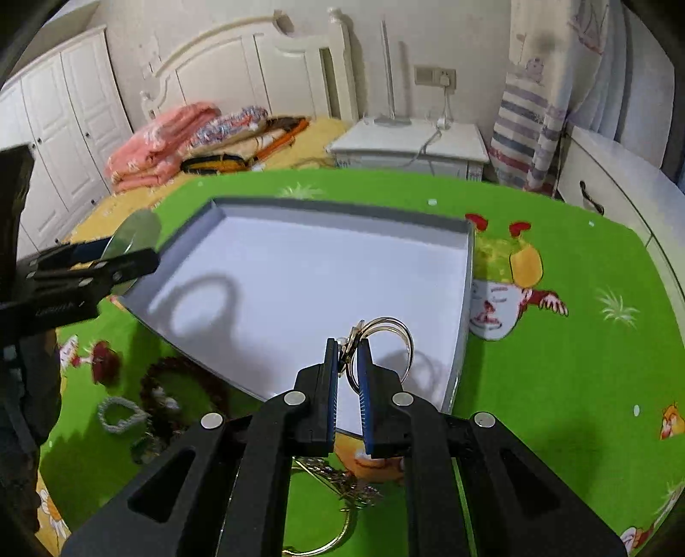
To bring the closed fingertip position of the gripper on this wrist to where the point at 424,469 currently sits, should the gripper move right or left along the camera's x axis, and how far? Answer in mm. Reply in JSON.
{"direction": "right", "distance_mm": 16}

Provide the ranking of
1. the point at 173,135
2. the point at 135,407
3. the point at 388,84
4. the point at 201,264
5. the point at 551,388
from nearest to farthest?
the point at 551,388 → the point at 135,407 → the point at 201,264 → the point at 388,84 → the point at 173,135

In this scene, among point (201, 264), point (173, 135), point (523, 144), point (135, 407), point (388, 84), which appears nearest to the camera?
point (135, 407)

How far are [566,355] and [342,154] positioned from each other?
85.4 cm

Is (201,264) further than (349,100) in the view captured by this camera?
No

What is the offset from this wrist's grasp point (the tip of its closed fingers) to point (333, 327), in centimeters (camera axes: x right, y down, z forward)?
(-0.8, -0.6, 5.2)

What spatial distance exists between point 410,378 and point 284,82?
132.6cm

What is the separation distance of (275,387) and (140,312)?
0.174 m

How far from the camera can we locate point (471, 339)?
160 millimetres

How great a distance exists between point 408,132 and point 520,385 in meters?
0.922

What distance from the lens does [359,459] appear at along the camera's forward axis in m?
0.123

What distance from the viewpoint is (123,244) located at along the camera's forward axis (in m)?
0.147

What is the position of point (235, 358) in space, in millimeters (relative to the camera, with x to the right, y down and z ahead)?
(-78, 54, 173)

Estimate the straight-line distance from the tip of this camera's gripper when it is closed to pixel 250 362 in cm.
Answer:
8.0

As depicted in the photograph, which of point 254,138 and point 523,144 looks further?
point 254,138

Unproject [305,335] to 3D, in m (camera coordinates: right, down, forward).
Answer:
(-0.027, 0.036, 0.179)

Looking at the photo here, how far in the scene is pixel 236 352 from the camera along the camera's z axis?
6.92 inches

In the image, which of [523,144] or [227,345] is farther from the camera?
[523,144]

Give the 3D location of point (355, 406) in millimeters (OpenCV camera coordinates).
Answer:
(7, 72, 143)

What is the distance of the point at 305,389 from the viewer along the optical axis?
0.080 meters

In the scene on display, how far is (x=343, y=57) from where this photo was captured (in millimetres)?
790

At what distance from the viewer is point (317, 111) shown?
3.430 feet

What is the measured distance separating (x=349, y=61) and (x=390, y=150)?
53.9 cm

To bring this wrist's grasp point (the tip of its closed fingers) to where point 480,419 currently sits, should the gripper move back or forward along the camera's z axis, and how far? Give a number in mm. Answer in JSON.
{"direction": "back", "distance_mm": 69}

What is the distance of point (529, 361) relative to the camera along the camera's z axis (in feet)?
0.459

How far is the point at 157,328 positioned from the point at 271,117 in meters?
1.186

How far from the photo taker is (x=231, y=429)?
6.2 centimetres
